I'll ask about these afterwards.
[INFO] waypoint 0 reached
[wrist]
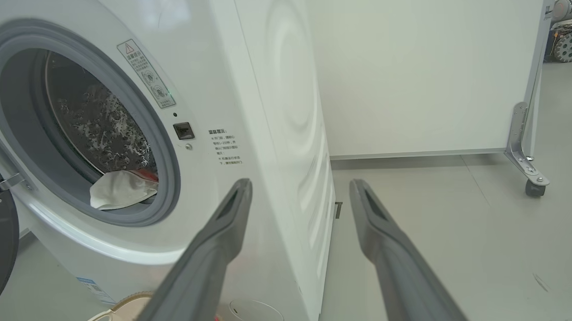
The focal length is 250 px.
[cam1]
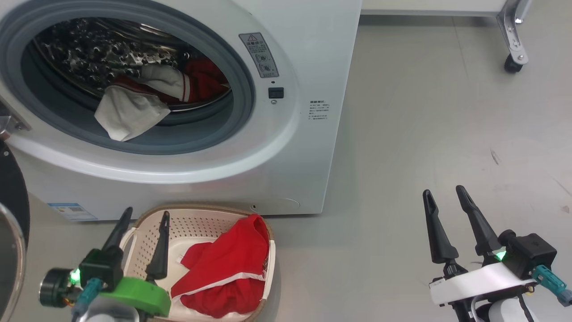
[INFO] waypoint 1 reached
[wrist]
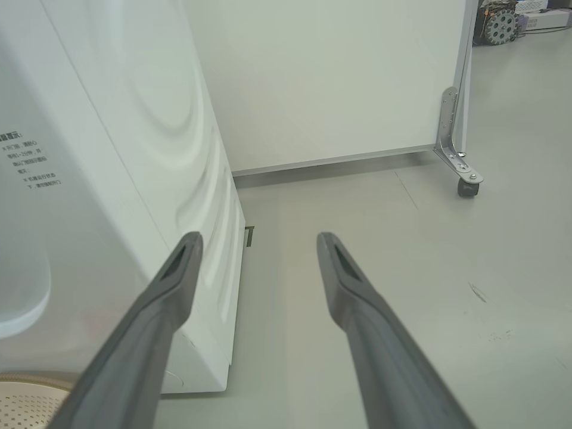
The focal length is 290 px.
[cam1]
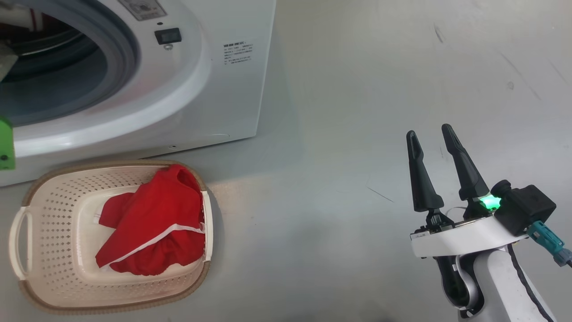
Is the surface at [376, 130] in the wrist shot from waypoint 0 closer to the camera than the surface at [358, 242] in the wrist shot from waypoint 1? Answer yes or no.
No.
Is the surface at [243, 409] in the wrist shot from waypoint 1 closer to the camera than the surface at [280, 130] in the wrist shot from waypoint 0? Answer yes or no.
No.
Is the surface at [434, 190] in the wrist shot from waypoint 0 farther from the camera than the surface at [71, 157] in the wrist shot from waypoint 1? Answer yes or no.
Yes.
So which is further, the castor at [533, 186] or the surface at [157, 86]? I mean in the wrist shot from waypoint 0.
The castor at [533, 186].
